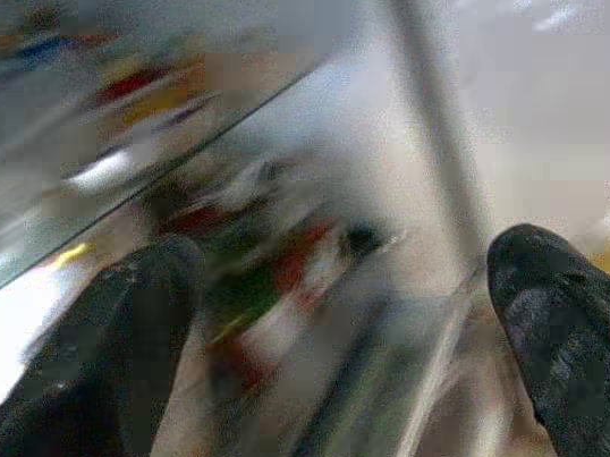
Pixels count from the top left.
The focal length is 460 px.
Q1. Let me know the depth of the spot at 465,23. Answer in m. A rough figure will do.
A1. 0.44 m

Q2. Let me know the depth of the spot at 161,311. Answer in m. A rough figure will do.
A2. 0.08 m

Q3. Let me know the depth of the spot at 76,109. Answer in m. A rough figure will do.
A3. 0.39 m

